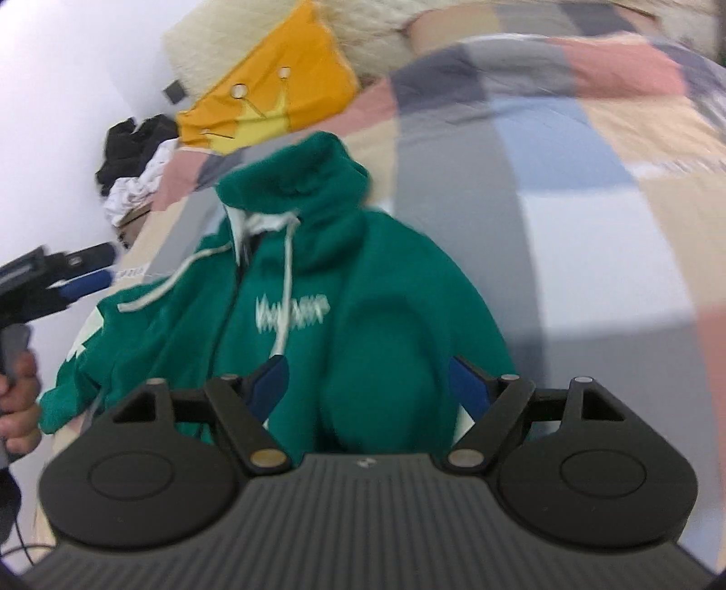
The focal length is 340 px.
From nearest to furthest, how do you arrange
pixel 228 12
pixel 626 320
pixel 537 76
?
pixel 626 320
pixel 537 76
pixel 228 12

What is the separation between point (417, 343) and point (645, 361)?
7.85 inches

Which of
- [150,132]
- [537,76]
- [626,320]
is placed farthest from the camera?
[150,132]

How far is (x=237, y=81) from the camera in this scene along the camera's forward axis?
2.660ft

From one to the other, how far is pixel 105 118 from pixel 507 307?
5.534 ft

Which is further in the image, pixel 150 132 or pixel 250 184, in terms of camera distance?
pixel 150 132

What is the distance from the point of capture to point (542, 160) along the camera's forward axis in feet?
1.28

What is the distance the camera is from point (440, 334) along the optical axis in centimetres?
24.2

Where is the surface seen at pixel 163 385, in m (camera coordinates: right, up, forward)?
(-0.057, -0.029, 0.077)

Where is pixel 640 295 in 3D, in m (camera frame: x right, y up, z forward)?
(0.253, -0.013, 0.236)

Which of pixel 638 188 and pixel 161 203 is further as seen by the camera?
pixel 161 203

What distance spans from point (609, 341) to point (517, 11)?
0.80 meters

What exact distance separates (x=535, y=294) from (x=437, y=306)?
0.336 ft

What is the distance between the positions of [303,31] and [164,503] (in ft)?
3.17

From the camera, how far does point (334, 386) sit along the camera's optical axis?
0.25 m

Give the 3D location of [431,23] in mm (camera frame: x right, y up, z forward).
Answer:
(156, 641, 643)

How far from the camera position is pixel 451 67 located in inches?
20.83

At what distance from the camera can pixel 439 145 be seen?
0.49m

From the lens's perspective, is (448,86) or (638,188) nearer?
(638,188)

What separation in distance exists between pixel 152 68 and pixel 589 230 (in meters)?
1.59

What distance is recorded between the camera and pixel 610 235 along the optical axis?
0.941ft

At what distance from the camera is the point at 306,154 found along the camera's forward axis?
0.49 metres

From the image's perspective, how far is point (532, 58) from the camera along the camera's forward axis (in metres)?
0.46
